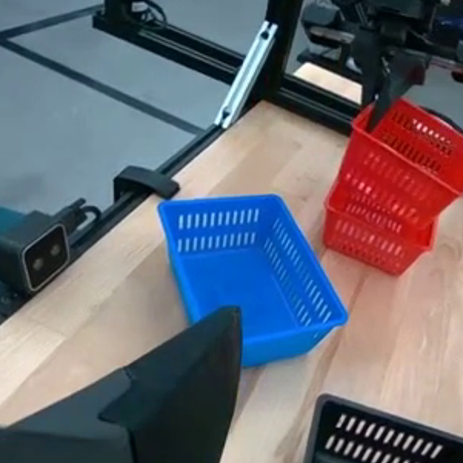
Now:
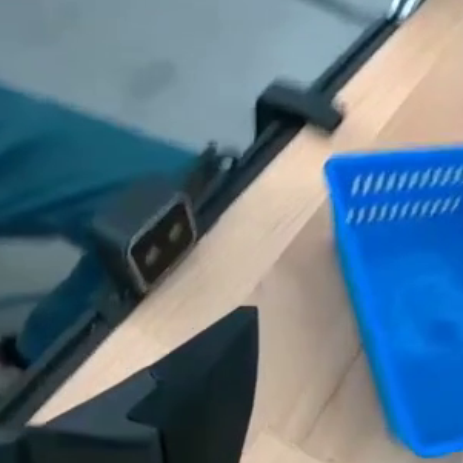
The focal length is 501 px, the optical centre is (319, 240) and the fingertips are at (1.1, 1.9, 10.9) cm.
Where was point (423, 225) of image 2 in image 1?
[232, 252]
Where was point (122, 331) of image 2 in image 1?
[12, 321]
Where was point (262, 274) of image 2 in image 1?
[117, 284]
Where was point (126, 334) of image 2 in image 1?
[16, 323]
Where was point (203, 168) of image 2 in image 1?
[75, 213]
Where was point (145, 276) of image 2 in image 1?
[32, 279]
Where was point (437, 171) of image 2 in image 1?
[235, 213]
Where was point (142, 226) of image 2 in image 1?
[33, 239]
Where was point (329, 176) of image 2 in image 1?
[161, 214]
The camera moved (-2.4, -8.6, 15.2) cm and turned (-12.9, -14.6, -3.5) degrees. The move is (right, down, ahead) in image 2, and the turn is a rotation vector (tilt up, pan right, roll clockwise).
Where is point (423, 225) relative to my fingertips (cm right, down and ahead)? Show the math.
In image 1: (232, 252)
Lens distortion: small
Without the rotation = (232, 252) rotated by (12.9, 14.6, 3.5) degrees = (364, 136)
Disparity in y = 136 - 225 = -89 px
Pixels from centre = 136 - 240 = -104 px
Depth = (focal length * move down - pixels from centre * move ahead) / disparity = (501 * (-8.6) - (-104) * 15.2) / (-89) = (-4308.6 - (-1580.8)) / (-89) = -2727.8 / (-89) = 30.6 cm
Right of the camera = (x - centre x) * depth / focal length = (423 - 319) * 30.6 / 501 = 6.4 cm
Down from the camera = (y - centre y) * depth / focal length = (225 - 240) * 30.6 / 501 = -0.9 cm
From the fingertips = (right, down, depth) - fingertips = (6.4, -0.9, 30.6) - (1.1, 1.9, 10.9) = (5.3, -2.8, 19.7) cm
Would the fingertips close on that exact spot? no
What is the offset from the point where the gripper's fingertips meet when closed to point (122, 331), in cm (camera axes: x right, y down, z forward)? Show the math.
In image 1: (12, 321)
Lens distortion: small
Without the rotation = (12, 321) rotated by (12.9, 14.6, 3.5) degrees = (168, 191)
Disparity in y = 191 - 331 = -140 px
Pixels from centre = 191 - 240 = -49 px
Depth = (focal length * move down - pixels from centre * move ahead) / disparity = (501 * (-8.6) - (-49) * 15.2) / (-140) = (-4308.6 - (-744.8)) / (-140) = -3563.8 / (-140) = 25.5 cm
Right of the camera = (x - centre x) * depth / focal length = (122 - 319) * 25.5 / 501 = -10.0 cm
Down from the camera = (y - centre y) * depth / focal length = (331 - 240) * 25.5 / 501 = 4.6 cm
From the fingertips = (right, down, depth) - fingertips = (-10.0, 4.6, 25.5) - (1.1, 1.9, 10.9) = (-11.1, 2.7, 14.6) cm
Would the fingertips close on that exact spot? no
